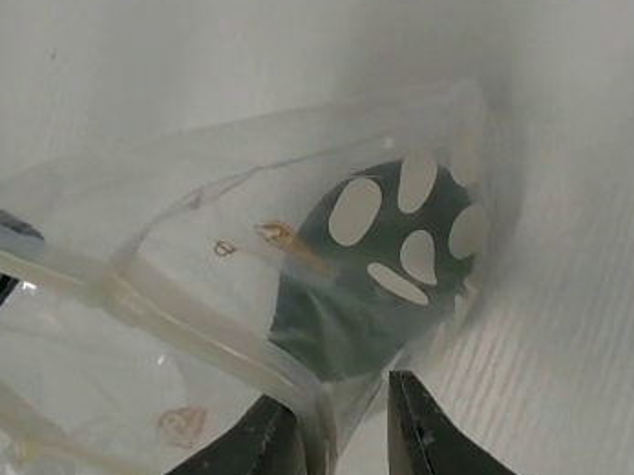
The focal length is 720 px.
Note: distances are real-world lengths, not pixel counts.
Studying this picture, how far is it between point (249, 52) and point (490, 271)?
13.3cm

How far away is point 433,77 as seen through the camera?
0.271m

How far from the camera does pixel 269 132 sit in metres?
0.297

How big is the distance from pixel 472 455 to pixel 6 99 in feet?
1.063

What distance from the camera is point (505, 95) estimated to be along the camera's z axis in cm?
26.1

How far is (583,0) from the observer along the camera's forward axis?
0.249m

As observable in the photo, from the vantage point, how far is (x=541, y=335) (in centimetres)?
25.8

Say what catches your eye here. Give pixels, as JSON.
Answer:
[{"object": "zip-top bag", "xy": [128, 254]}]

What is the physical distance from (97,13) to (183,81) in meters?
0.054

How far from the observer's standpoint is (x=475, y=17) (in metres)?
0.264

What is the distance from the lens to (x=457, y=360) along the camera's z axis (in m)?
0.272

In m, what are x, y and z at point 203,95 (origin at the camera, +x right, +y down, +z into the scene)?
(-0.047, -0.059, 0.312)

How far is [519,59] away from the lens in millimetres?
258

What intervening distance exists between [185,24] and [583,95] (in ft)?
0.548

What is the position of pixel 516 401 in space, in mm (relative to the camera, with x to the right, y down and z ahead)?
(75, 62, 263)

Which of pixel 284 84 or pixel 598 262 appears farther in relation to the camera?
pixel 284 84

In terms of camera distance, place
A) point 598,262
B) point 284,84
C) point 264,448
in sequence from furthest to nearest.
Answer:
point 284,84 → point 598,262 → point 264,448

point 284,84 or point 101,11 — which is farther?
point 101,11
